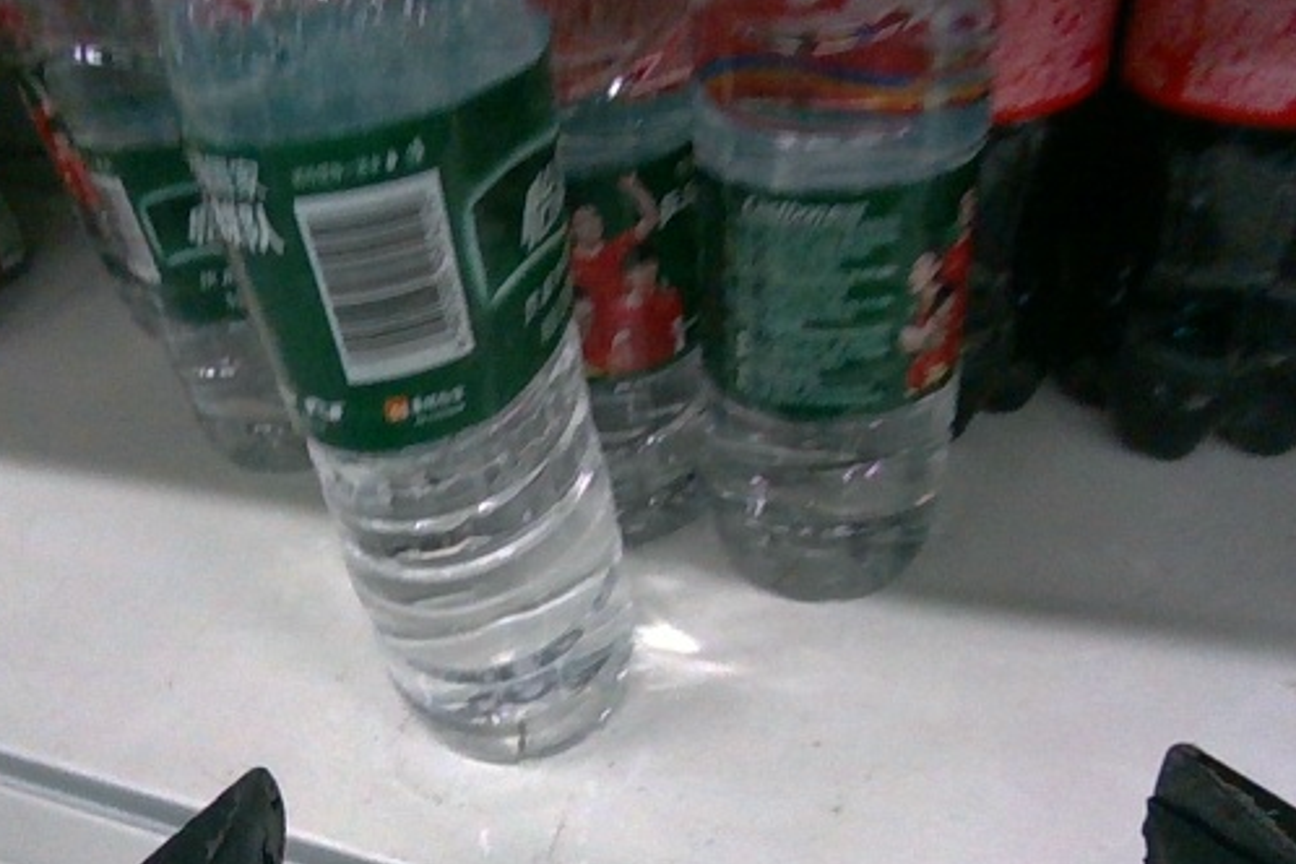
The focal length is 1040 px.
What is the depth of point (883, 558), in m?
0.270
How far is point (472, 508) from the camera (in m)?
0.194
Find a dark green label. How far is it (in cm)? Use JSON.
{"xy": [836, 290], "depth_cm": 21.3}
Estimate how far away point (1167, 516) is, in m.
0.286
